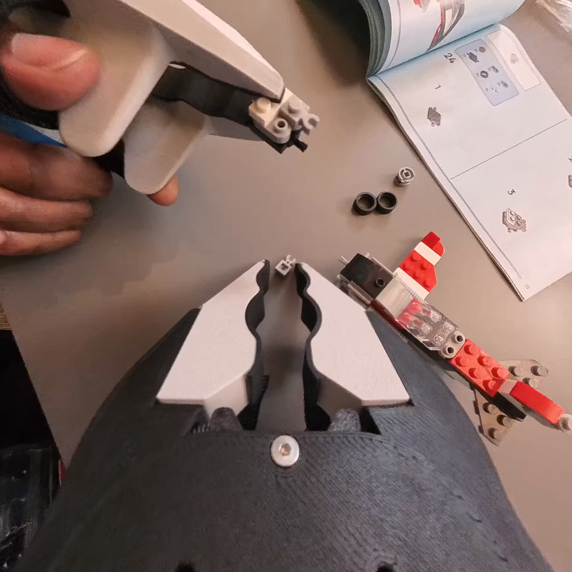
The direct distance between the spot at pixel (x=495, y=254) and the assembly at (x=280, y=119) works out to 6.6 in.
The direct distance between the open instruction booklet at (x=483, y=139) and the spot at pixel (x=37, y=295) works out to 12.6 in.
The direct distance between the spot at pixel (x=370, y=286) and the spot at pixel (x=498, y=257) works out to 4.0 in.
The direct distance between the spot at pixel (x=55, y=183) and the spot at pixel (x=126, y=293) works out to 2.6 in.
